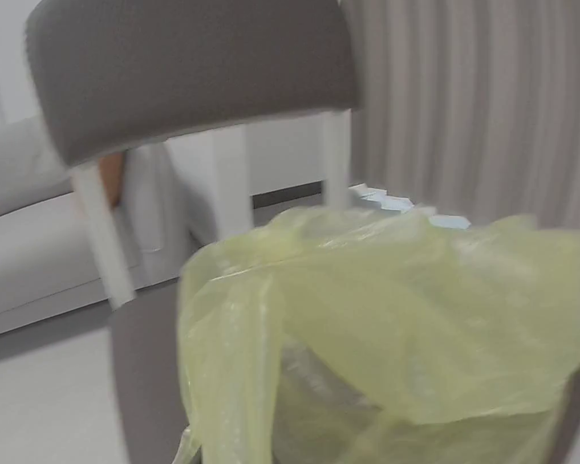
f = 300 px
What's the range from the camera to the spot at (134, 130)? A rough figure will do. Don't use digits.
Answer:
Twenty-seven centimetres
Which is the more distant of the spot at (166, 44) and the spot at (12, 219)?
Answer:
The spot at (12, 219)
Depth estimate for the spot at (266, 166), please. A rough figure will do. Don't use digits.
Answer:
One hundred eighty-four centimetres
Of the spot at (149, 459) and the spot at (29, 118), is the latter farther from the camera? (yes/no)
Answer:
Yes
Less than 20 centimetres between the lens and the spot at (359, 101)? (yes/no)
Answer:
No
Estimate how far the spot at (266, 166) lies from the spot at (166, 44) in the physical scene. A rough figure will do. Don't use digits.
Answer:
One hundred fifty-nine centimetres
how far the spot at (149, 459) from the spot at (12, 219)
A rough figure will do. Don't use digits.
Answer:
One hundred eighteen centimetres
